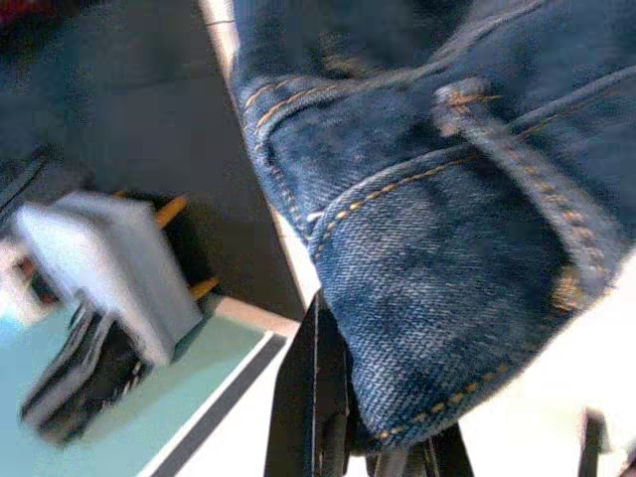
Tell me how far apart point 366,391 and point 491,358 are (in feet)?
0.09

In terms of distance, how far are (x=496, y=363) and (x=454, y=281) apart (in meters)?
0.02

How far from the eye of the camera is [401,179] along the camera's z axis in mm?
88

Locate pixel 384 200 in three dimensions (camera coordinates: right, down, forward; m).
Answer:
(0.013, -0.008, 0.085)

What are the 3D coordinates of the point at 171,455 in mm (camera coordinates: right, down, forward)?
(-402, 585, 1072)

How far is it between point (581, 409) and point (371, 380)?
1.19m

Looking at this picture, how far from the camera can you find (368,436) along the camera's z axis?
0.07m

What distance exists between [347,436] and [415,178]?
5.3 centimetres

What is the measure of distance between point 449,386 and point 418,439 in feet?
0.04

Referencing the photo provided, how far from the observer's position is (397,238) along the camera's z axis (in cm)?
8.1

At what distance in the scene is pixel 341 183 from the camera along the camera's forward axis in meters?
0.09

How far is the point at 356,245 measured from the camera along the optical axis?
0.08 metres

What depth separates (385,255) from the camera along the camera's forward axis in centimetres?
8.0

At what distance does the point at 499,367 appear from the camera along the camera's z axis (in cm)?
7.4

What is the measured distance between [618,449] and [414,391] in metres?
1.21

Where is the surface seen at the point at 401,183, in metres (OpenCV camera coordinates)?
(0.017, -0.011, 0.087)

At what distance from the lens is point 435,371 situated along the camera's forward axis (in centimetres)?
6.9

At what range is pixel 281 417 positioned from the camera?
0.230ft
